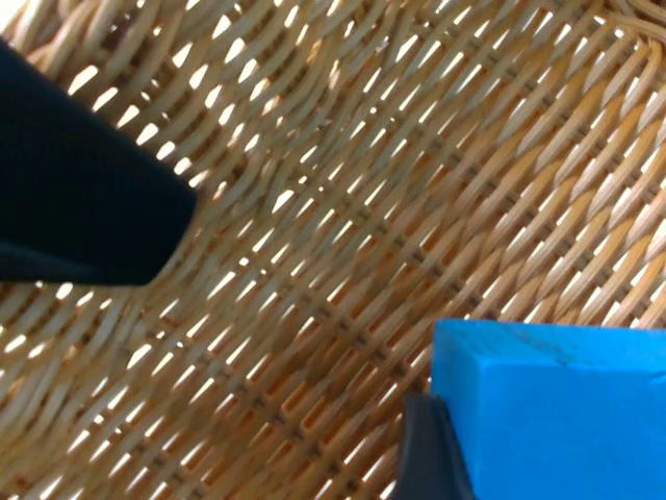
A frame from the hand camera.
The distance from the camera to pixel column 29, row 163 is 3.8 inches.
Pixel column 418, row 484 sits 3.3 inches from the camera.
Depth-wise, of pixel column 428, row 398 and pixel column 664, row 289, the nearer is pixel column 428, row 398.
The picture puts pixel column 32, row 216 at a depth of 4.0 inches.
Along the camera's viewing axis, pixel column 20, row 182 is 3.8 inches out.
